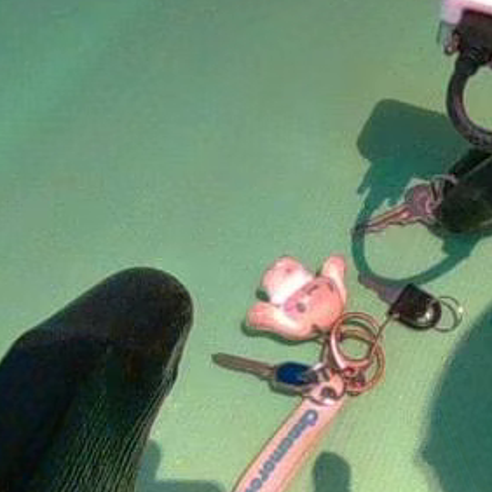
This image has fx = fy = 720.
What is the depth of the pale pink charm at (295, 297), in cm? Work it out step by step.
Real size ~ 3.3 cm
Edge pixels: (294, 260), (297, 338)
Size in the image = sqrt((297 - 294)**2 + (338 - 260)**2) = 78 px
Distance = focal length * real size / size in the image = 720 * 3.3 / 78 = 30.5 cm
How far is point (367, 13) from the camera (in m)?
0.43
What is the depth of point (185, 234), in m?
0.33
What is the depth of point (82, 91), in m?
0.38
